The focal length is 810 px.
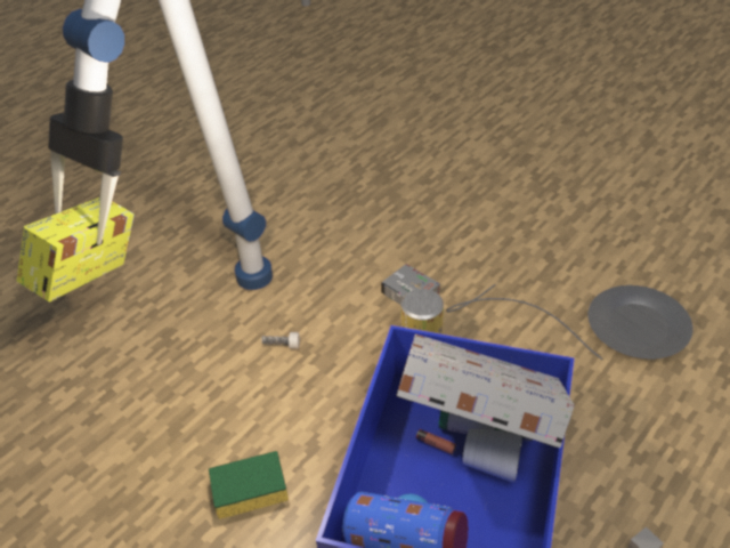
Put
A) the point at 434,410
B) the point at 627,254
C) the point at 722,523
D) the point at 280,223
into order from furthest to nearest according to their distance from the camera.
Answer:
the point at 280,223
the point at 627,254
the point at 434,410
the point at 722,523

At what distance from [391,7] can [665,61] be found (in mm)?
821

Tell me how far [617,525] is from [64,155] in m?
0.972

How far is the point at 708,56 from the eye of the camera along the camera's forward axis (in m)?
2.185

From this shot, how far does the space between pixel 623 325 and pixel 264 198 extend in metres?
0.816

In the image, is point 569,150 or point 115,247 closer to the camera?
point 115,247

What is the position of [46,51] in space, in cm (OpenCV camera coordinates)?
(-92.7, -64.5, 235.9)

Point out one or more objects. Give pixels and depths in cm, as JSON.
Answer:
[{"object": "box", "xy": [406, 283], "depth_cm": 155.3}, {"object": "sponge", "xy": [248, 484], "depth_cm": 123.5}, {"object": "cup", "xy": [493, 452], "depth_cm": 122.1}]

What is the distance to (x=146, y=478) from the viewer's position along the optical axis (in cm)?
129.4

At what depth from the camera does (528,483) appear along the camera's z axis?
125.6 cm

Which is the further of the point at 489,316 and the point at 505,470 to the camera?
the point at 489,316

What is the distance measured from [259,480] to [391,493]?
0.205 metres

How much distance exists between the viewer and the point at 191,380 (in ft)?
4.715

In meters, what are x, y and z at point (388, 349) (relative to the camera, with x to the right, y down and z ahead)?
(0.038, 0.125, 1.332)

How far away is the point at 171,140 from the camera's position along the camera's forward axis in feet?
6.542

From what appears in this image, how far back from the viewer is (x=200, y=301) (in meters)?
1.581

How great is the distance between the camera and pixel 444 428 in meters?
1.318

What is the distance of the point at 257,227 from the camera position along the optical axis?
150.9 cm
